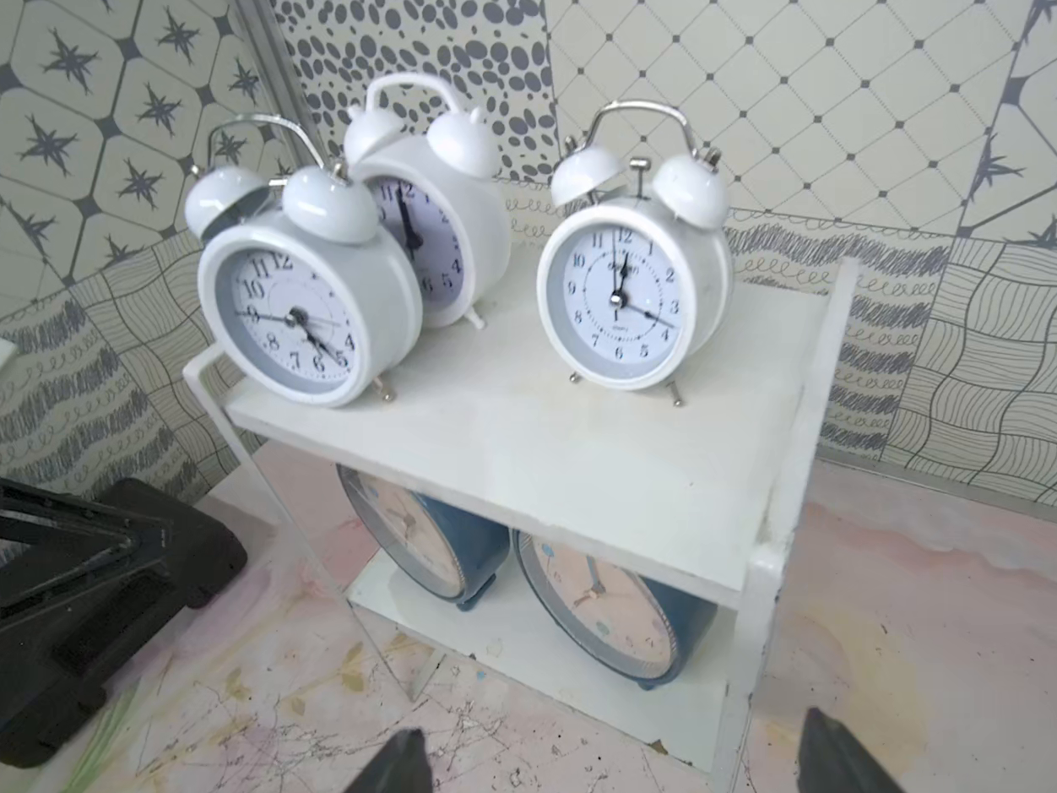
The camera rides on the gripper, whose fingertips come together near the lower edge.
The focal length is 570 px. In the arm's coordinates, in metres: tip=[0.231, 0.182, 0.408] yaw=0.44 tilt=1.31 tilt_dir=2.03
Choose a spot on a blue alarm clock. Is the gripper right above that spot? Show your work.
Blue alarm clock: pixel (447, 545)
Going straight down, the gripper lands: below the image
Gap right in the image ≈ -0.105 m
Gap up in the image ≈ 0.166 m
Image right, in the arm's axes = (cos(yaw), sin(yaw)) = (cos(0.44), sin(0.44)) = (0.905, 0.426)
Image up, in the arm's axes = (-sin(yaw), cos(yaw)) = (-0.426, 0.905)
Move = gap right × image right + gap up × image up = -0.105 × (0.905, 0.426) + 0.166 × (-0.426, 0.905) = (-0.166, 0.106) m
Goal = tip + move = (0.231, 0.182) + (-0.166, 0.106) = (0.065, 0.288) m
Distance to move = √((-0.166)² + 0.106²) = 0.197 m
Lined up (within 0.02 m)? 0.197 ≥ 0.02, so no
